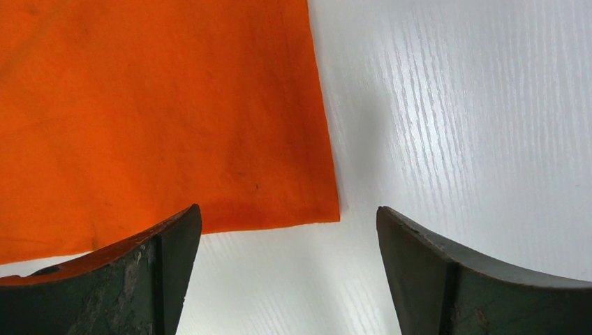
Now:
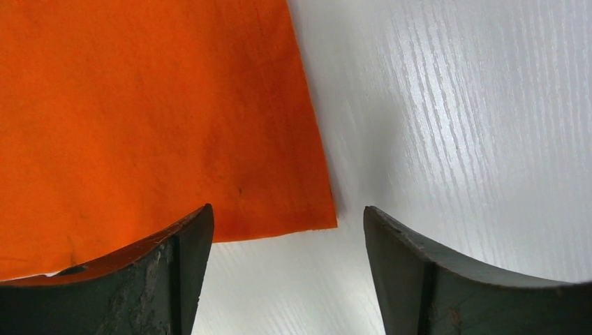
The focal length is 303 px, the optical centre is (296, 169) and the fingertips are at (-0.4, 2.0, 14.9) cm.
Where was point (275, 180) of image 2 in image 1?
[289, 178]
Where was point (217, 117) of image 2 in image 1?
[243, 122]
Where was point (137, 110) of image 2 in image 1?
[170, 112]
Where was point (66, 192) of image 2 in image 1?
[94, 181]
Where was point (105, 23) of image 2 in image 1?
[149, 35]
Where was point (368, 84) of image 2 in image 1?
[365, 86]
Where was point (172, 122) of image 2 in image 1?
[201, 124]
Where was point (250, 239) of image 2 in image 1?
[265, 228]
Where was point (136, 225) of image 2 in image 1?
[158, 213]
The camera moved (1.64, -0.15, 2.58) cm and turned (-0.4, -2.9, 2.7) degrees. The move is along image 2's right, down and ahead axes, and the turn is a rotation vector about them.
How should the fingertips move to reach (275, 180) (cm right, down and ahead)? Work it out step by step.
Match in image 1: (289, 178)
Lens distortion: small
With the camera's turn undone = (289, 178) rotated by (0.4, 2.9, -2.7) degrees = (305, 176)
Parallax in x = 305 − 275 = 30 px
Pixels from centre = 305 − 296 = 9 px
Depth = (focal length × move right − pixels from centre × move ahead) / parallax = (303 × 1.64 − 9 × 2.58) / 30 = (496.92 − 23.22) / 30 = 473.7 / 30 = 15.8 cm
Right of the camera = (x − centre x) × depth / focal length = (275 − 296) × 15.8 / 303 = -1.1 cm
Down from the camera = (y − centre y) × depth / focal length = (180 − 169) × 15.8 / 303 = 0.6 cm
From the fingertips = (right, down, depth) − fingertips = (-1.1, 0.6, 15.8) − (-0.4, 2.0, 14.9) = (-0.7, -1.4, 0.9) cm
Between the fingers? no
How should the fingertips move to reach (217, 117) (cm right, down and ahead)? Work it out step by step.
Match in image 1: (243, 122)
Lens distortion: small
With the camera's turn undone = (243, 122) rotated by (0.4, 2.9, -2.7) degrees = (256, 122)
Parallax in x = 256 − 217 = 39 px
Pixels from centre = 256 − 296 = -40 px
Depth = (focal length × move right − pixels from centre × move ahead) / parallax = (303 × 1.64 − (-40) × 2.58) / 39 = (496.92 − (-103.2)) / 39 = 600.12 / 39 = 15.4 cm
Right of the camera = (x − centre x) × depth / focal length = (217 − 296) × 15.4 / 303 = -4.0 cm
Down from the camera = (y − centre y) × depth / focal length = (117 − 169) × 15.4 / 303 = -2.6 cm
From the fingertips = (right, down, depth) − fingertips = (-4.0, -2.6, 15.4) − (-0.4, 2.0, 14.9) = (-3.6, -4.6, 0.5) cm
Between the fingers? no
